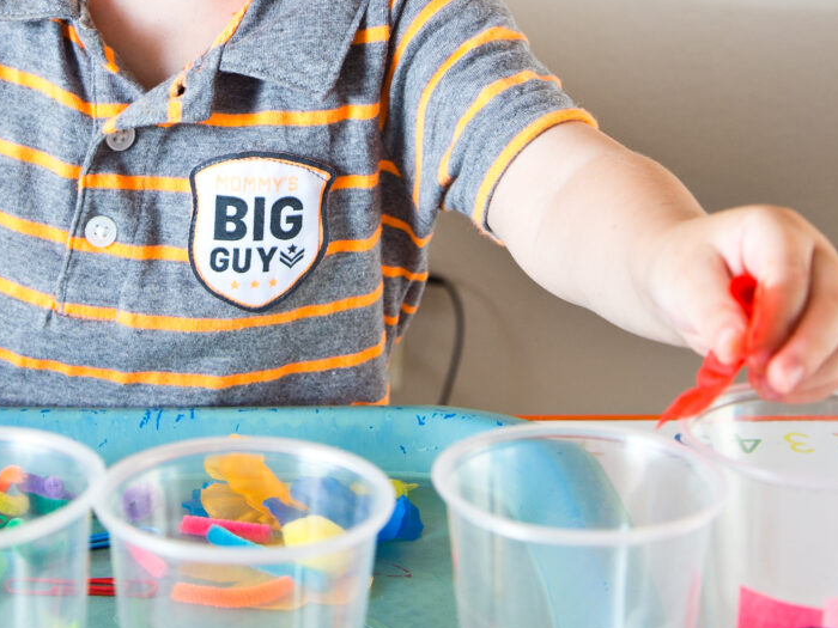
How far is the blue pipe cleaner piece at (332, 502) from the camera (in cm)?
50.2
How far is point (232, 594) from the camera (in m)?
0.439
